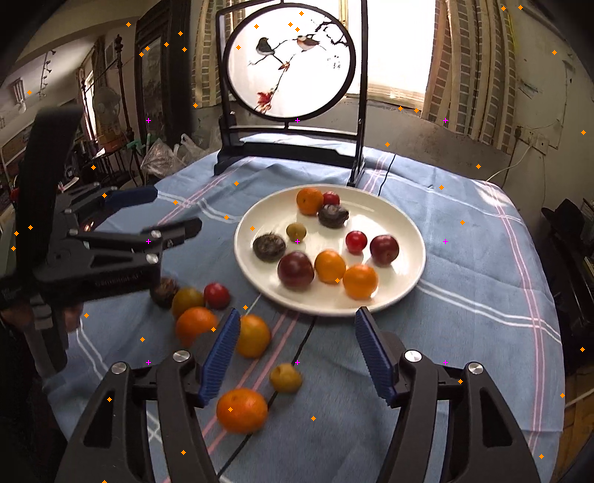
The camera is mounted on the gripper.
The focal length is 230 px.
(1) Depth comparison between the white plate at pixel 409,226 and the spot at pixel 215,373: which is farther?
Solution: white plate at pixel 409,226
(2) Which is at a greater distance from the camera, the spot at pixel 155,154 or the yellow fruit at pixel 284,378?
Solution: spot at pixel 155,154
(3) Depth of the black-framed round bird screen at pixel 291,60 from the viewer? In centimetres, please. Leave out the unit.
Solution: 35.2
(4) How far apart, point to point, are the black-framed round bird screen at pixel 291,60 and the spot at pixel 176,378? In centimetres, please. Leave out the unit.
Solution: 53.3
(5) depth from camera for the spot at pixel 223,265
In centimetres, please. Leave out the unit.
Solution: 29.9
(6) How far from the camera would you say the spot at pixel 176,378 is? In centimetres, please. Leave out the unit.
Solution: 6.1
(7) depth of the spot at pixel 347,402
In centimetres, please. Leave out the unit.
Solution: 17.0
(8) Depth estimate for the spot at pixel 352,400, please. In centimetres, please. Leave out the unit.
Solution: 17.0
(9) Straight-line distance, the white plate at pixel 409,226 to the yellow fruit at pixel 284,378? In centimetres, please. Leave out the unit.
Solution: 26.6
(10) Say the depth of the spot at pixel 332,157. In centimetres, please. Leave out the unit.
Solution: 46.9
